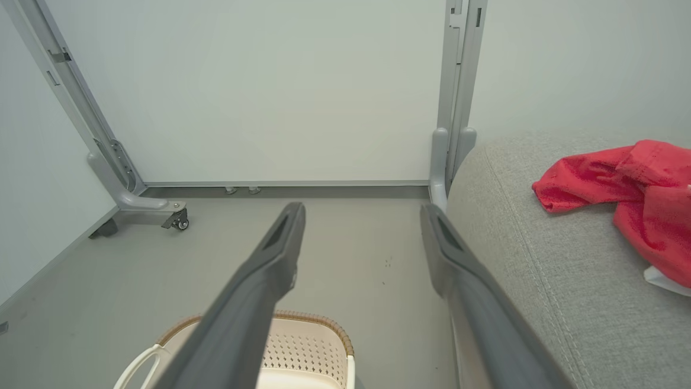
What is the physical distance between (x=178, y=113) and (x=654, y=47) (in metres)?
1.17

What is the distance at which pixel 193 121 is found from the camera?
0.85 meters

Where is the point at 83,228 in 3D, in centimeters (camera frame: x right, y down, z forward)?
(-73.0, 9.4, 79.1)

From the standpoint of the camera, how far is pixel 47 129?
0.71 m

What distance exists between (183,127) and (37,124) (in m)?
0.32

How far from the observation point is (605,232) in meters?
0.25

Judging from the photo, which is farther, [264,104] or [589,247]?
[264,104]

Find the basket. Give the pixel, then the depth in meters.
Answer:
[304, 353], 0.485 meters

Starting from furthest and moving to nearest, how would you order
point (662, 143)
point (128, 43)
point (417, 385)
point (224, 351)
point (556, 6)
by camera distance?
point (128, 43) → point (556, 6) → point (417, 385) → point (662, 143) → point (224, 351)

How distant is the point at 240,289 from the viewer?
0.07 metres

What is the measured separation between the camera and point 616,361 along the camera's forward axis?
0.18m

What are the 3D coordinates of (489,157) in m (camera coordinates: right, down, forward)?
(0.222, -0.057, 0.439)

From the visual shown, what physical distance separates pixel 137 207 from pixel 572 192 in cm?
106.3

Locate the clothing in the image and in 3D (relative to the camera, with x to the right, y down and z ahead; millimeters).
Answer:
[654,212], at (245, 13, 210)

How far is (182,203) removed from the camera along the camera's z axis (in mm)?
895

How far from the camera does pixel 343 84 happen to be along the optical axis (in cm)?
73.1

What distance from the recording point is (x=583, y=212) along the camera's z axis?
27.8 centimetres

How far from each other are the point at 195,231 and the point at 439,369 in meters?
0.79

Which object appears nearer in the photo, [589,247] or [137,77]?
[589,247]
